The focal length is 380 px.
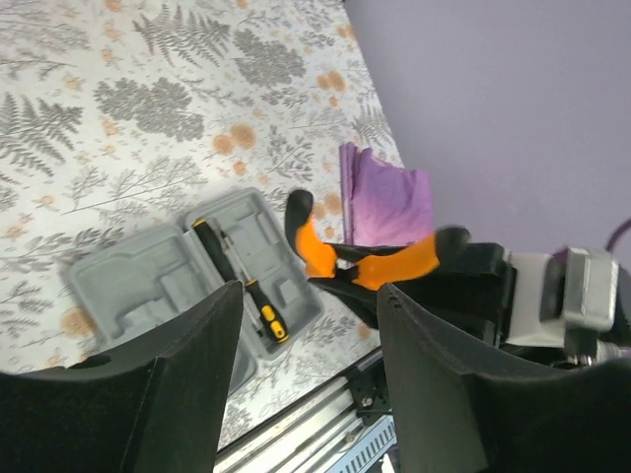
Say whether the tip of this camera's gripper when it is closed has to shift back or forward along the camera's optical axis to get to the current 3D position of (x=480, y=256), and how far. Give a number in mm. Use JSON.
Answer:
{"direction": "forward", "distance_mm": 94}

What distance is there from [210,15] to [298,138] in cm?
22.3

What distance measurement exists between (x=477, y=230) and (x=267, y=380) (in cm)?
52.3

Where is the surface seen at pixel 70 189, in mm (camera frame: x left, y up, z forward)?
(252, 53, 387)

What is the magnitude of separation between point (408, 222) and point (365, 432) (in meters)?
0.361

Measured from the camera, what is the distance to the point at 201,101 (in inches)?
20.52

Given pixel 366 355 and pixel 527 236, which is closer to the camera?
pixel 366 355

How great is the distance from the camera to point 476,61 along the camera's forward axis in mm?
706

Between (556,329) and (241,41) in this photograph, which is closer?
(556,329)

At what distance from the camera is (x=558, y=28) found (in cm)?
61.2

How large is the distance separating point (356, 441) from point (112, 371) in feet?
1.777

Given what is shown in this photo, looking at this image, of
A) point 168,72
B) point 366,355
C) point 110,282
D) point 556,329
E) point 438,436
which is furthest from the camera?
point 366,355

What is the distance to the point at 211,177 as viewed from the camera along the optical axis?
498mm

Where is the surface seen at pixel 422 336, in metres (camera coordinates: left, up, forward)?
(-0.025, -0.022, 0.091)

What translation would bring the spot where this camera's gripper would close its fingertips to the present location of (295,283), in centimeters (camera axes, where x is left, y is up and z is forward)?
(2.7, -3.8, 37.5)

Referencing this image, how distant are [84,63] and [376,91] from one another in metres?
0.571

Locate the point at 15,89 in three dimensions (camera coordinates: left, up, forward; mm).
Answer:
(303, 153, 380)

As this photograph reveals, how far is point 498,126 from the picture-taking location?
2.308 feet

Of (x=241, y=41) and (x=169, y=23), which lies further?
(x=241, y=41)

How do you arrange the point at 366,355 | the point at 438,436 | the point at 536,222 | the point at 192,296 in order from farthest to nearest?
1. the point at 536,222
2. the point at 366,355
3. the point at 192,296
4. the point at 438,436

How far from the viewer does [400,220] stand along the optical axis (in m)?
0.699

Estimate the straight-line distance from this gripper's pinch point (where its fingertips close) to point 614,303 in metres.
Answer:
0.165

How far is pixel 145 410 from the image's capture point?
0.210ft

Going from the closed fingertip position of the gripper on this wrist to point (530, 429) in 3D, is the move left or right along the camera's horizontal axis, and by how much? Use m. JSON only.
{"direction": "right", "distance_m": 0.032}

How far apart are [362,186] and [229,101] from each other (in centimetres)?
25.4

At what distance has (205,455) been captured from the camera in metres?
0.099

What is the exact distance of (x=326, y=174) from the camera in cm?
64.2
